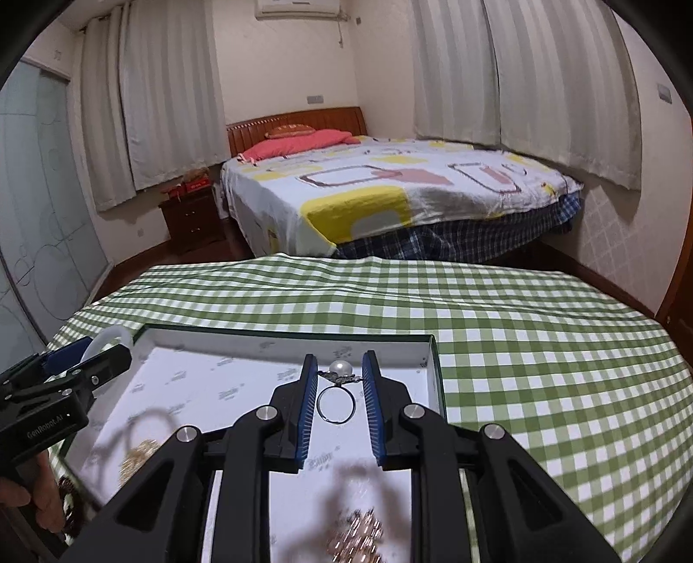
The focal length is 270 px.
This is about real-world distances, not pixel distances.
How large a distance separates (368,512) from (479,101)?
1832 millimetres

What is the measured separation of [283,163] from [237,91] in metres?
1.38

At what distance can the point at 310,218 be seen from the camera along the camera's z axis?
0.44m

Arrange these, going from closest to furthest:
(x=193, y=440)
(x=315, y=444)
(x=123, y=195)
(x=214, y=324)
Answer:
(x=193, y=440)
(x=315, y=444)
(x=214, y=324)
(x=123, y=195)

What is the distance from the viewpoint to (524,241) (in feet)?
2.60

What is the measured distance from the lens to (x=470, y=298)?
1.052 feet

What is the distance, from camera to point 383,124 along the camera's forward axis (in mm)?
2131

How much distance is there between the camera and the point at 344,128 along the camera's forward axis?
231.1 centimetres

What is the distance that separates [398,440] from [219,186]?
2.48m

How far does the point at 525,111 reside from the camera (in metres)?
0.90

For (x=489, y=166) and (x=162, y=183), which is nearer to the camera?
(x=489, y=166)

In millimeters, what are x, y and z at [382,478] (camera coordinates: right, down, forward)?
(30, 124, 149)

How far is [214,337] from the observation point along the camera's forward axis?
9.97 inches

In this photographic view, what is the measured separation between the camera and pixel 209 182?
5.913ft

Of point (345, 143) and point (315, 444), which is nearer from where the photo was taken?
point (315, 444)

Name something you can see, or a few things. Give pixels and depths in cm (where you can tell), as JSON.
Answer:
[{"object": "bed", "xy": [390, 195], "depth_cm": 48.3}, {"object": "nightstand", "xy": [191, 219], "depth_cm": 182.3}, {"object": "silver ring", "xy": [337, 405]}, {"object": "dark beaded bracelet", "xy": [65, 485]}, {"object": "pearl", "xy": [339, 368]}]

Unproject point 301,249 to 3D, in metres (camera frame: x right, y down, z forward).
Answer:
(-0.066, -0.085, 0.470)

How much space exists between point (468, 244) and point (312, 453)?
64.2 cm
